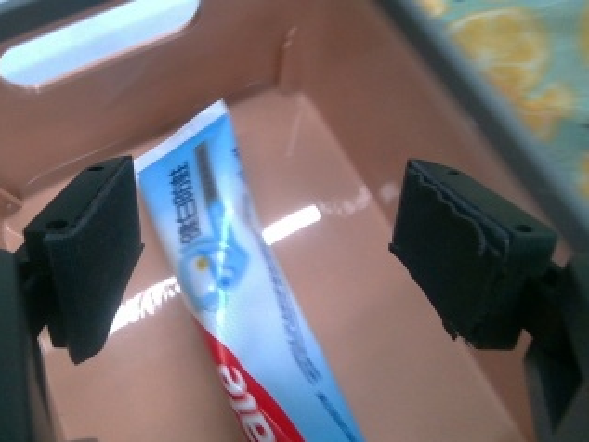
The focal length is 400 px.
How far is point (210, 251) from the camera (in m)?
0.16
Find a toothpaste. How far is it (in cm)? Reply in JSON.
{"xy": [277, 383], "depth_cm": 14.8}
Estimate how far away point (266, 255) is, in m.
0.16
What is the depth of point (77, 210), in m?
0.08
